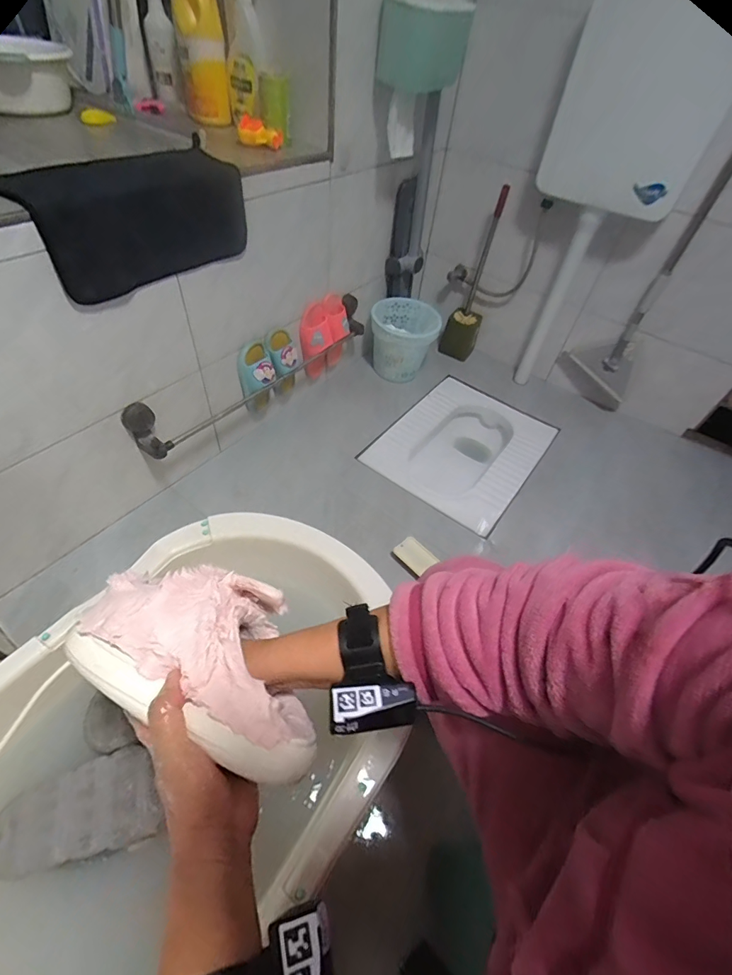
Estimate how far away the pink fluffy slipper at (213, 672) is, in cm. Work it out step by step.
Opposite edges: (72, 630), (314, 759)
True size parallel to the image plane: about 24.6 cm
Apparent size = sqrt((314 - 72)^2 + (759 - 630)^2) = 274 px
Focal length: about 410 px
Distance = focal length * true size / apparent size = 410 * 24.6 / 274 = 36.8 cm
